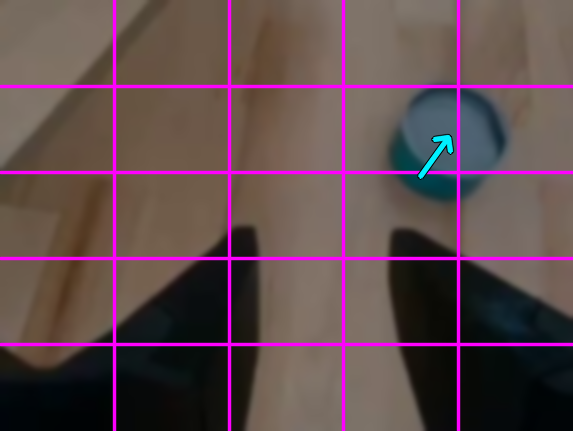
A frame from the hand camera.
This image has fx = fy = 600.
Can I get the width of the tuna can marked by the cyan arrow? 0.061 m
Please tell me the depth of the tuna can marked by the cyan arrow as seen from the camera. 0.347 m
